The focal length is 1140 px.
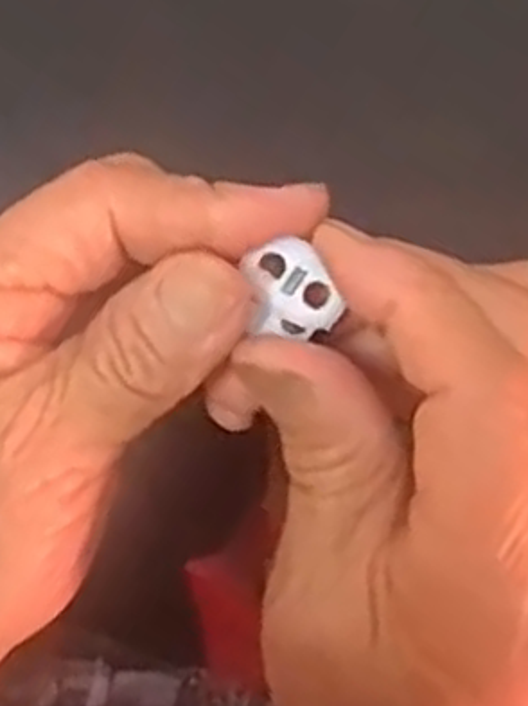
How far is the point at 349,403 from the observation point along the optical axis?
0.22 meters

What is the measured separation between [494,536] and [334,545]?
35 mm

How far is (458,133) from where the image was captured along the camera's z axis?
0.984 ft

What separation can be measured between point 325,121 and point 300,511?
0.12m

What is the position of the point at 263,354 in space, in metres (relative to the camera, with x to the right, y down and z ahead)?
(0.000, 0.000, 0.220)

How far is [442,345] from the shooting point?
0.671ft

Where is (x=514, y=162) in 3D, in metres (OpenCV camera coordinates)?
(0.065, -0.050, 0.300)

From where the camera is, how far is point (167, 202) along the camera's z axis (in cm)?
21.4

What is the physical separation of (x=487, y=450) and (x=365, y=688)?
5.2 cm

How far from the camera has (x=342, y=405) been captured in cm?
22.2

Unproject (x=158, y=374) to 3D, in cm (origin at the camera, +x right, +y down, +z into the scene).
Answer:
(-2.0, 0.4, 22.2)

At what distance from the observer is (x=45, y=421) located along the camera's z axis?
21.4cm

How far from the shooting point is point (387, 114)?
0.30 metres

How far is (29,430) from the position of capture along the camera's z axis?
213mm

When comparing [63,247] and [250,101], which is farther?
[250,101]

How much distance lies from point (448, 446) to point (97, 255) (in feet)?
0.23

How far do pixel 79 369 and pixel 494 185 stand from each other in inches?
5.22

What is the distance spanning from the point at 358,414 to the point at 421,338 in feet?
0.08

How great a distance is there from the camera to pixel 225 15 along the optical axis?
30.4 centimetres

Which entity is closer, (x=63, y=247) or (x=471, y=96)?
(x=63, y=247)
